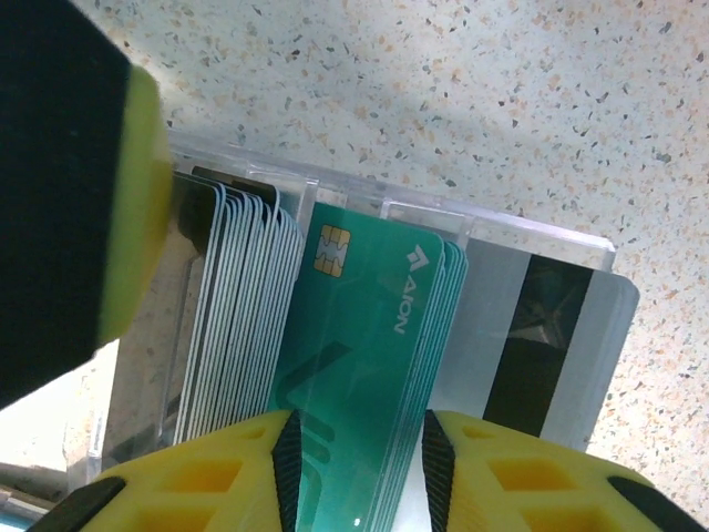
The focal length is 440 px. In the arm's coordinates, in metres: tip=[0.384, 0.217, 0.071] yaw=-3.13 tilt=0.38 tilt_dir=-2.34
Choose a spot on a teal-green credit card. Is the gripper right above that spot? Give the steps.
Teal-green credit card: pixel (362, 293)
Spot straight below the gripper: (362, 431)
Error right in the image: about 0.001 m
Error up in the image: about 0.029 m
Image right, in the arm's axes = (cos(yaw), sin(yaw)) = (cos(-3.13), sin(-3.13)) = (-1.000, -0.012)
Image up, in the arm's axes = (-sin(yaw), cos(yaw)) = (0.012, -1.000)
Move = error right * image right + error up * image up = 0.001 * (-1.000, -0.012) + 0.029 * (0.012, -1.000) = (-0.001, -0.029) m
New position = tip + move = (0.384, 0.217) + (-0.001, -0.029) = (0.383, 0.188) m
Length of the move = sqrt((-0.001)^2 + (-0.029)^2) = 0.029 m
Lined up (within 0.02 m)? 0.029 >= 0.02, so no
